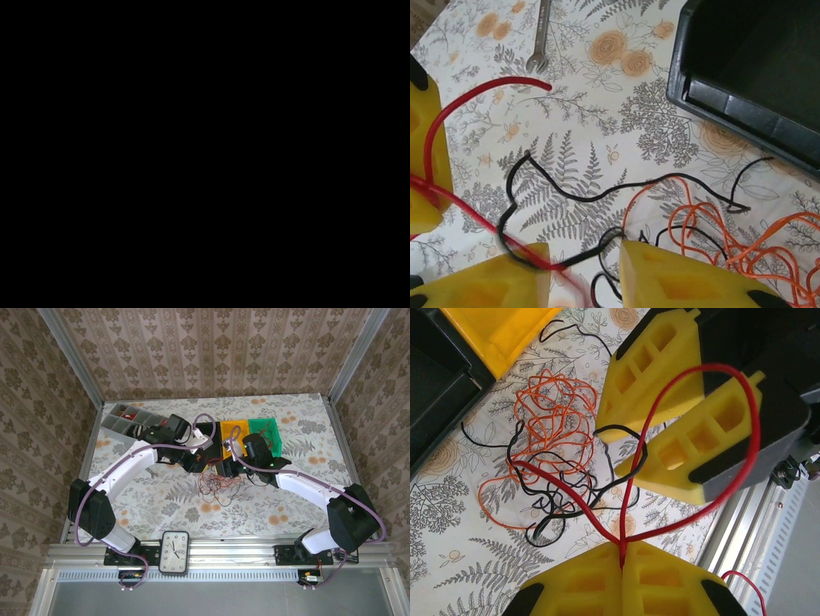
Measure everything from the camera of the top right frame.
Looking down the gripper's axis, the fingertips are behind the flat metal wrench at (538, 37) by 32.2 cm.
To be level with the black bin at (745, 112), the gripper must still advance 11.2 cm.
The side-to-side move that centers the gripper on the flat metal wrench at (538, 37) is 4.9 cm left.
The gripper-frame vertical offset from the gripper line to the flat metal wrench at (538, 37) comes out to 1.2 cm up.
To line the gripper up with the black bin at (745, 112), it should move 9.9 cm right and 0.1 cm up.
